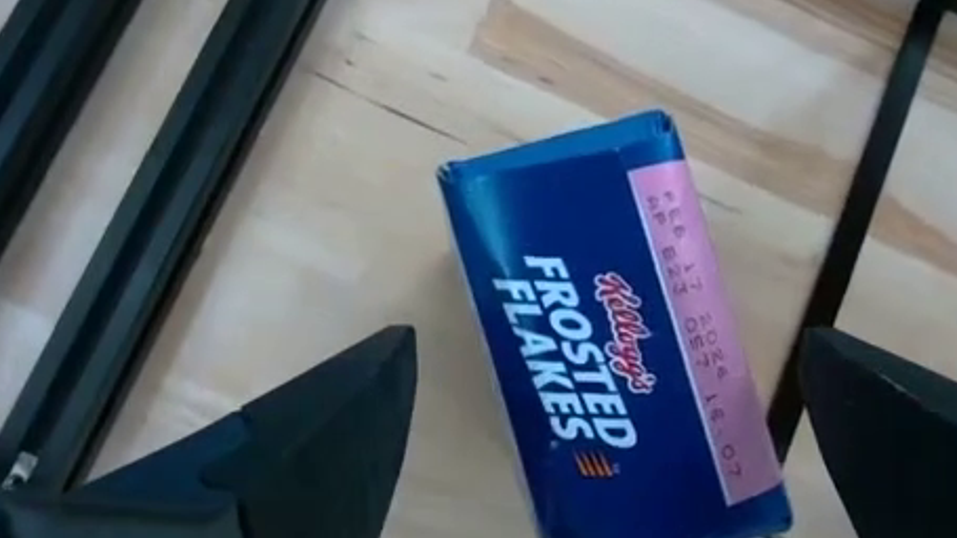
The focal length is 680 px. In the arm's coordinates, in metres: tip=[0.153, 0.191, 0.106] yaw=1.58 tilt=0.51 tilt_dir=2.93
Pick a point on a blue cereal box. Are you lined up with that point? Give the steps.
Blue cereal box: at (646, 454)
Where the gripper would land: (618, 359)
Gap right in the image ~ 0.003 m
Gap up in the image ~ -0.014 m
Image right, in the arm's axes = (cos(yaw), sin(yaw)) = (cos(1.58), sin(1.58)) = (-0.009, 1.000)
Image up, in the arm's axes = (-sin(yaw), cos(yaw)) = (-1.000, -0.009)
Move = gap right * image right + gap up * image up = 0.003 * (-0.009, 1.000) + (-0.014) * (-1.000, -0.009) = (0.014, 0.003) m
Target = tip + move = (0.153, 0.191) + (0.014, 0.003) = (0.167, 0.194) m
Distance to move = sqrt(0.014**2 + 0.003**2) = 0.014 m
Lined up (within 0.02 m)? 0.014 < 0.02, so yes
